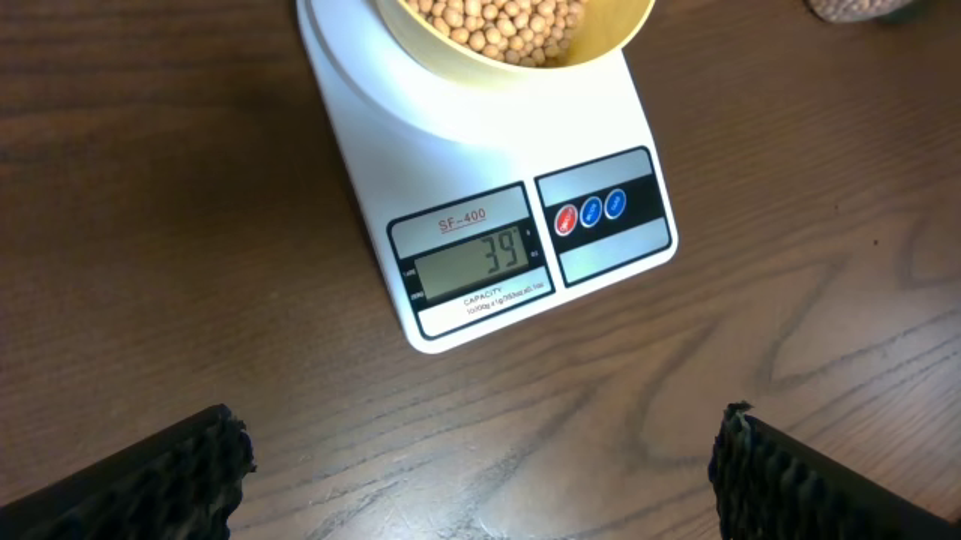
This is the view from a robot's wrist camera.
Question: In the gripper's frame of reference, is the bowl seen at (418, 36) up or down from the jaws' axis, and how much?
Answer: Up: 2.8in.

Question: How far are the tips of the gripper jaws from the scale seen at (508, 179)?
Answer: 6.0in.

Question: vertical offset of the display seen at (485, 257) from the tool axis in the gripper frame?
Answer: Down: 0.8in.

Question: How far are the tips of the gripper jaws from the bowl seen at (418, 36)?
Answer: 5.4in.

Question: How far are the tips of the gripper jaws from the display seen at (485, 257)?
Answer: 5.3in.

